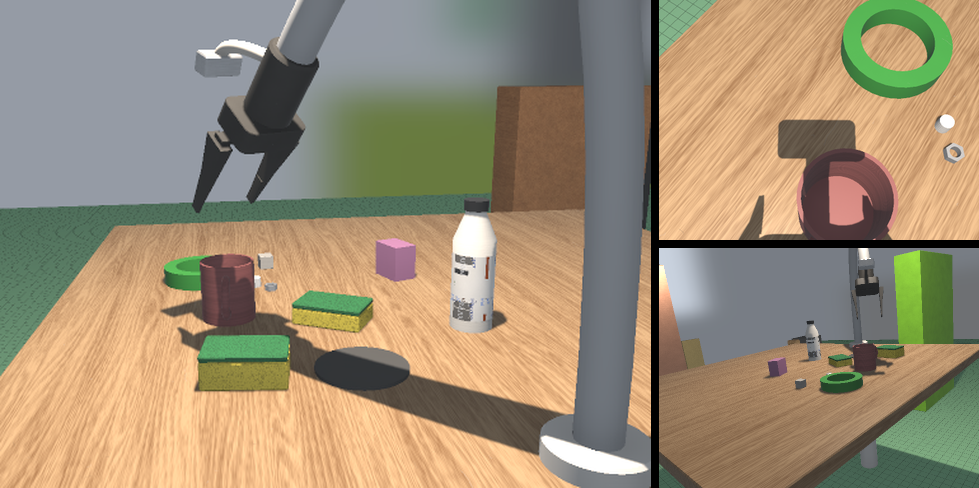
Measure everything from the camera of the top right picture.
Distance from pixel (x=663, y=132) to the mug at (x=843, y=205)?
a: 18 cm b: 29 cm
a
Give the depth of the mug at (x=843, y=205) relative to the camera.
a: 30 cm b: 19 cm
a
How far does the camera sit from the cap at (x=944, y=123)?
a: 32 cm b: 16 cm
a
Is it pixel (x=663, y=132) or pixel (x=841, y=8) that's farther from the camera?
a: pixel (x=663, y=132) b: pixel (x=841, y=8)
b
